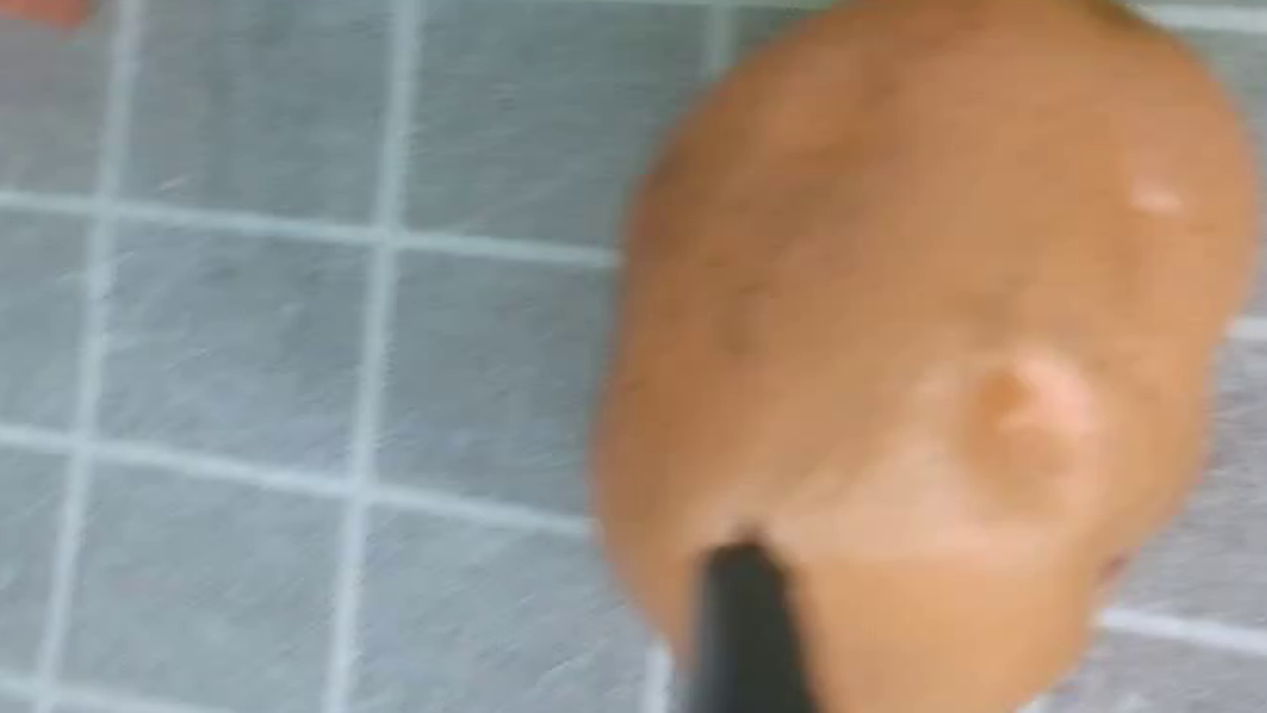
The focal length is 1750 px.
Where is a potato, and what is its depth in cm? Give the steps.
Position in the image: (942, 223)
Opposite edges: (647, 182), (1186, 495)
Size in pixels = sqrt((1186 - 647)**2 + (495 - 182)**2) = 623 px
Physical size ~ 6.5 cm
Depth = focal length * physical size / size in pixels = 1750 * 6.5 / 623 = 18.3 cm
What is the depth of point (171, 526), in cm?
27.9
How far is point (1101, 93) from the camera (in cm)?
18.2
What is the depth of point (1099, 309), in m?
0.177
